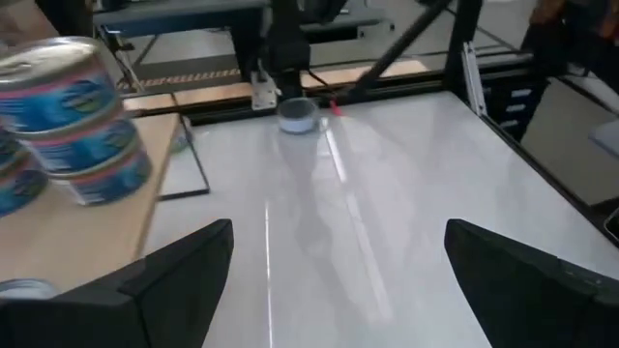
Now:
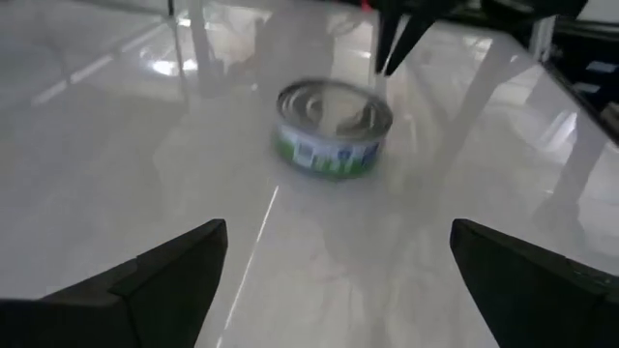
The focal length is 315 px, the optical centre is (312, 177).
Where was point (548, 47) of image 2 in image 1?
[484, 104]
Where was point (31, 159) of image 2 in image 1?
out of view
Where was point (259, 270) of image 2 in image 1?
out of view
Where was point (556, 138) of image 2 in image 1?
[523, 202]
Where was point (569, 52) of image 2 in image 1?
[495, 90]
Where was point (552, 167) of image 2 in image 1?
[531, 234]
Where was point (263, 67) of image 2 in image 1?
[310, 221]
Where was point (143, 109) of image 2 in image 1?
[264, 307]
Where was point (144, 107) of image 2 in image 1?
[264, 305]
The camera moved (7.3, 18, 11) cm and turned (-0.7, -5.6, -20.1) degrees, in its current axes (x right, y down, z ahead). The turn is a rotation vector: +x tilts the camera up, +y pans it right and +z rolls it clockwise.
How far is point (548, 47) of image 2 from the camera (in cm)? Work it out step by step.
Match in image 1: (484, 104)
Lens distortion: small
With the camera's turn undone = (484, 104) rotated by (0.7, 5.6, 20.1) degrees = (543, 169)
Disparity in y = 169 - 47 = 122 px
Pixels from centre = 169 - 177 = -8 px
Depth = (focal length · move down - pixels from centre · move ahead) / disparity = (315 · 18 - (-8) · 11) / 122 = (5670 - (-88)) / 122 = 5758 / 122 = 47.2 cm
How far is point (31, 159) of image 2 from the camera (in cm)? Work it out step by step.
Match in image 1: out of view, so can't triangulate
Depth ≈ 20.4 cm
